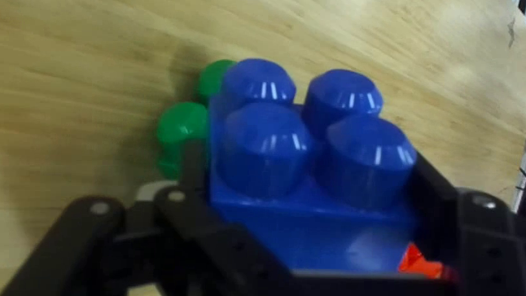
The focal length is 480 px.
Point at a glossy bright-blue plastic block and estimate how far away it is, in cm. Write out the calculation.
Pixel: (312, 160)
Opposite edges: (210, 165), (413, 165)
Span in the image = 413 − 210 = 203 px
Real span ≈ 6.0 cm
Depth = focal length × real span ÷ span in the image = 480 × 6.0 ÷ 203 = 14.2 cm
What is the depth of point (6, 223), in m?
0.184
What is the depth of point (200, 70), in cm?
24.3
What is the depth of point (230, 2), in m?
0.251
